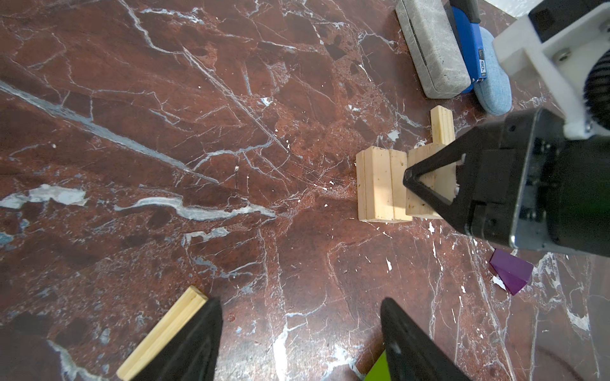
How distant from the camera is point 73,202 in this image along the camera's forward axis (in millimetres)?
159

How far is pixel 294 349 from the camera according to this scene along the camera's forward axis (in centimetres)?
19.0

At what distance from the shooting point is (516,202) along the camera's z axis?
0.342 ft

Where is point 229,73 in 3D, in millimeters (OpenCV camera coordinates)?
(-78, -115, 226)

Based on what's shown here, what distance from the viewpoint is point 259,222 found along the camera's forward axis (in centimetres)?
20.3

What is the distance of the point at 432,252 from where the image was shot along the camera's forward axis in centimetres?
26.9

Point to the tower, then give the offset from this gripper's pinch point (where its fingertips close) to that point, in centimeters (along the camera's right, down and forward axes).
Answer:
(380,184), offset (8.2, -5.6, 13.3)

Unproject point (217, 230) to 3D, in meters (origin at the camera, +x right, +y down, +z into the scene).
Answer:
(-0.076, 0.034, 0.189)

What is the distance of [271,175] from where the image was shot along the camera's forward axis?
0.22 m

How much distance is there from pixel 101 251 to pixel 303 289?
0.16 metres

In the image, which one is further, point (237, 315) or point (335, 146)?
point (335, 146)

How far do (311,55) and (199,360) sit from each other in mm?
295

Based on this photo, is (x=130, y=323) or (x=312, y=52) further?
(x=312, y=52)

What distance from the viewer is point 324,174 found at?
23.9 centimetres

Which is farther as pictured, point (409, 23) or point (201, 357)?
point (409, 23)

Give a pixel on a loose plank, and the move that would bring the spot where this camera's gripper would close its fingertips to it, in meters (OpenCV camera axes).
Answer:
[165, 333], offset (-0.096, 0.043, 0.056)

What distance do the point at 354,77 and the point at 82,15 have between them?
0.928 ft

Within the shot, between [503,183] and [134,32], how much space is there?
1.016ft

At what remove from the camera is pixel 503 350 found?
275 millimetres
